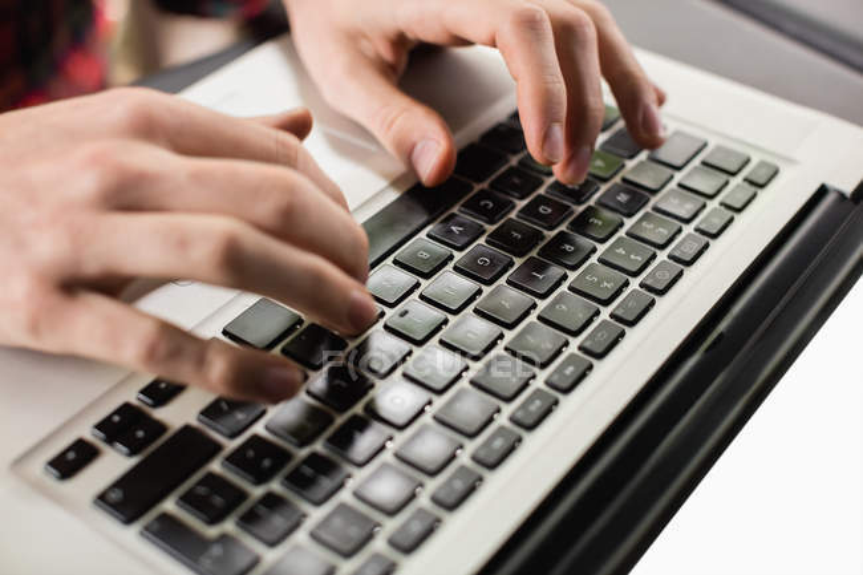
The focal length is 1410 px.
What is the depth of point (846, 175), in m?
0.531
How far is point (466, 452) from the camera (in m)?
0.423
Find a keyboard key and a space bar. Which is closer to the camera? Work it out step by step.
Keyboard key: at (157, 474), depth ≈ 41.4 cm
Space bar: at (410, 215), depth ≈ 51.1 cm
Compare the depths: 41.4 < 51.1
Answer: keyboard key
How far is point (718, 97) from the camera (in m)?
0.574
